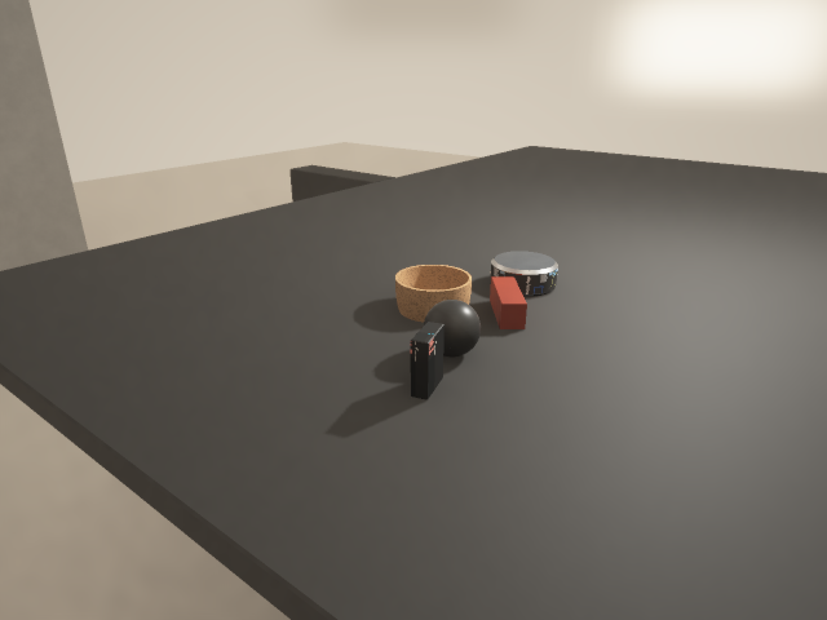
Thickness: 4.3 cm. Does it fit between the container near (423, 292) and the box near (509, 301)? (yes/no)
No
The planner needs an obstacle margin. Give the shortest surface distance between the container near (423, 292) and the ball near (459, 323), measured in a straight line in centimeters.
Approximately 4.2 cm
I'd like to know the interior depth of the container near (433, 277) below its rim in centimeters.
Approximately 3.7 cm
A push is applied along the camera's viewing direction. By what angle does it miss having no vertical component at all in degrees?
Approximately 24°
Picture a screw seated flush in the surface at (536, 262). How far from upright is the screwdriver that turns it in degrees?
Approximately 0°
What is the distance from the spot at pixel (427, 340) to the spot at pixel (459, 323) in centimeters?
Approximately 6.8 cm
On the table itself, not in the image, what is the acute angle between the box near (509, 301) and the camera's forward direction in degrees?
Approximately 1°
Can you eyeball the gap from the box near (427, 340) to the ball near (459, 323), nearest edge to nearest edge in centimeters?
Approximately 2.1 cm
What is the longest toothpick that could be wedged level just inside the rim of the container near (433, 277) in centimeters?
Approximately 8.3 cm
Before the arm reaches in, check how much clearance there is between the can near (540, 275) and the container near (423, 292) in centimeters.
Approximately 5.5 cm
